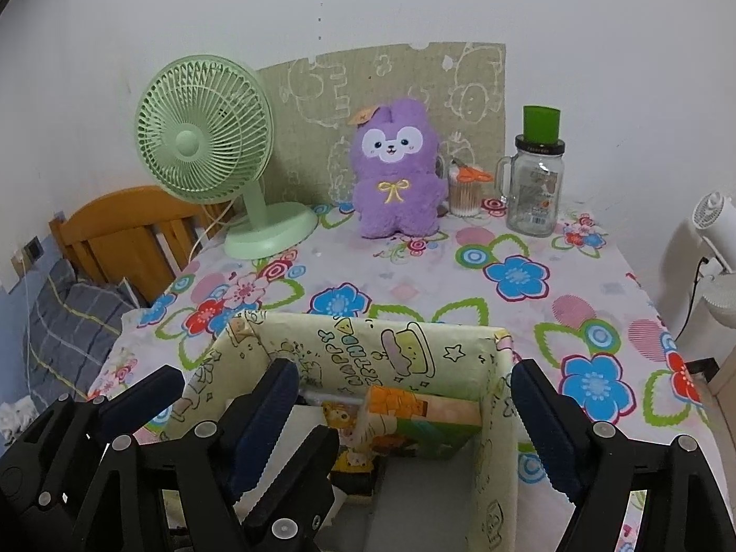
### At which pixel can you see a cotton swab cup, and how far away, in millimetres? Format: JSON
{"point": [466, 192], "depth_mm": 497}

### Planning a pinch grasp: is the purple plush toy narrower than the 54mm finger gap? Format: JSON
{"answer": false}

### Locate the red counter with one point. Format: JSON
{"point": null}

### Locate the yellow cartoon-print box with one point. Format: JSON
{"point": [354, 344]}

